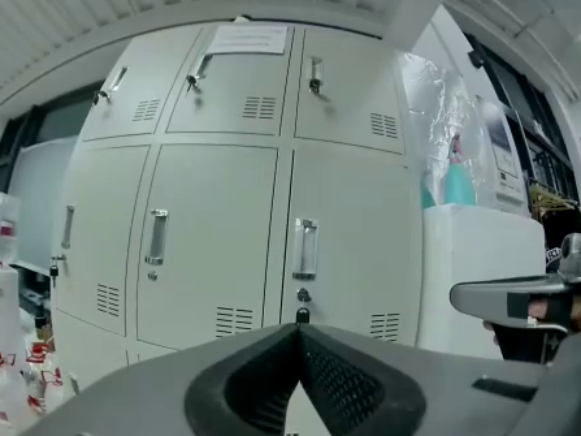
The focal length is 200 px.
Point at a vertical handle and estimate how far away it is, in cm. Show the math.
Pixel: (306, 246)
Endpoints: (304, 280), (306, 219)
Size in pixels = sqrt((306 - 304)^2 + (280 - 219)^2) = 61 px
Physical size ≈ 10.9 cm
Distance = focal length * physical size / size in pixels = 200 * 10.9 / 61 = 35.7 cm
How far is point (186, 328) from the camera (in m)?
0.311
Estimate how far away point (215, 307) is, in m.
0.321
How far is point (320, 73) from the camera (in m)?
0.411
